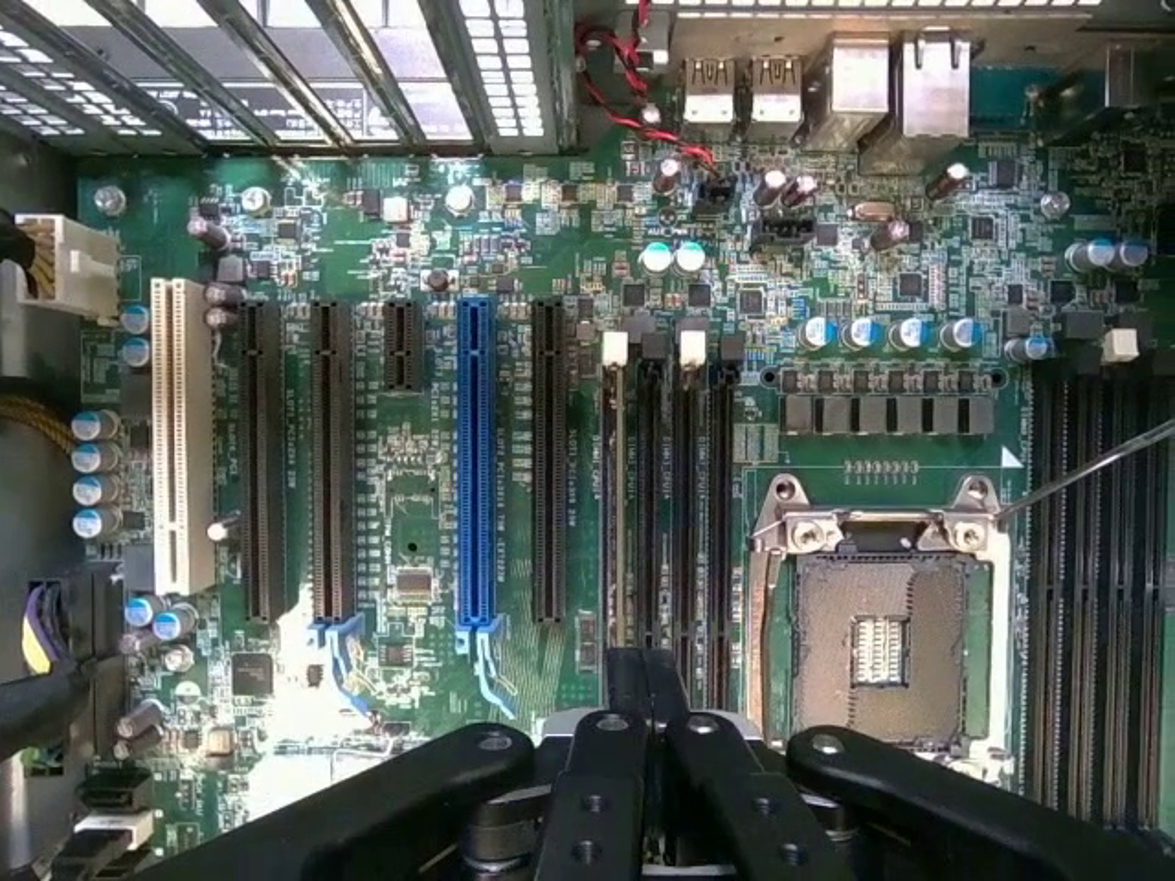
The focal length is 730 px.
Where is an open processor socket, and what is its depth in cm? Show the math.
Location: (884, 645)
Edge pixels: (748, 626), (1008, 628)
Size in the image = sqrt((1008 - 748)^2 + (628 - 626)^2) = 260 px
Real size ≈ 7.7 cm
Distance from the camera = focal length * real size / size in the image = 730 * 7.7 / 260 = 21.6 cm
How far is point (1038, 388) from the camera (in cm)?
20.8
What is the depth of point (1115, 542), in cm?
20.8
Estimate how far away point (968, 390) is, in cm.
20.8
